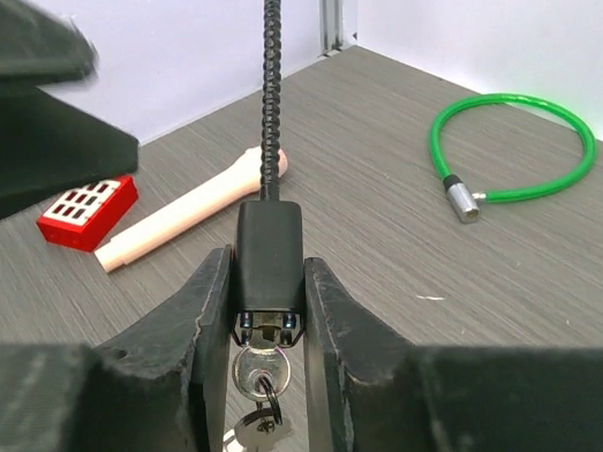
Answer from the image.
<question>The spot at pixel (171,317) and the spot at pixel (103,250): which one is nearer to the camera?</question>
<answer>The spot at pixel (171,317).</answer>
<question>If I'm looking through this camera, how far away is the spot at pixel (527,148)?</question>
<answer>60.8 cm.</answer>
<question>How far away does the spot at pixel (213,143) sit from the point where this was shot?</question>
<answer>66.3 cm.</answer>
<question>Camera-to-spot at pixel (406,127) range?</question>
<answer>65.7 cm.</answer>
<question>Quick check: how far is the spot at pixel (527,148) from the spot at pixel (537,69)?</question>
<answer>11.8 cm.</answer>
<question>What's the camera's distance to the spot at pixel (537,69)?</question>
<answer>64.5 cm.</answer>
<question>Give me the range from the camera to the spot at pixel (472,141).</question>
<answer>62.6 cm.</answer>
